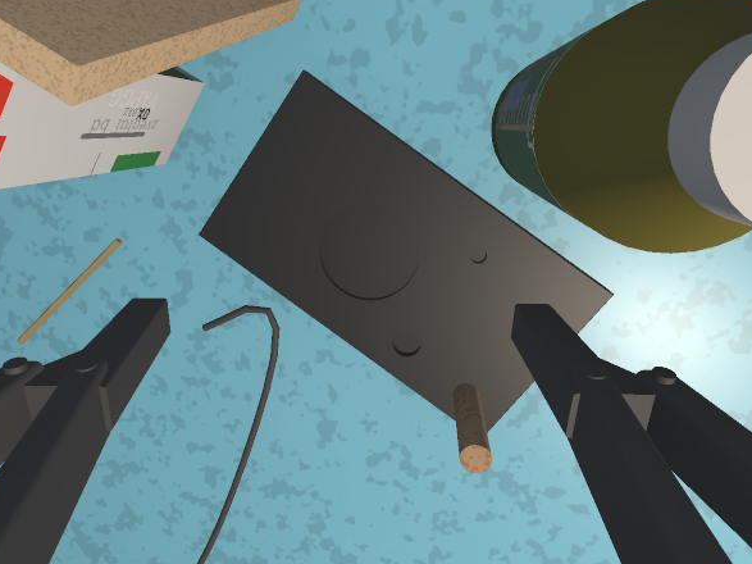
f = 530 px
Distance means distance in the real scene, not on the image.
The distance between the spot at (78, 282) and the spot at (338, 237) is 12.7 cm.
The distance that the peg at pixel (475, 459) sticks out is 4.5 cm.
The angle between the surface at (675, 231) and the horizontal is 63 deg.
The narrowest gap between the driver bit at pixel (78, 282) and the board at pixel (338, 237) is 4.1 cm.
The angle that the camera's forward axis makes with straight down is 18 deg.
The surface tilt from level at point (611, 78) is 63 deg.
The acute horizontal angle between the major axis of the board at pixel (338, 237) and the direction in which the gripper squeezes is 34 deg.
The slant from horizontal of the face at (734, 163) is 0 deg.
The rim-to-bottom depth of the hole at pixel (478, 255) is 0.4 cm.
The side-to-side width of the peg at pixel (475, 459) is 1.1 cm.
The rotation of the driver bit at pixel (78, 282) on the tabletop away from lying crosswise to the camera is 42 deg.
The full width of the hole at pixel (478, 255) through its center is 0.7 cm.
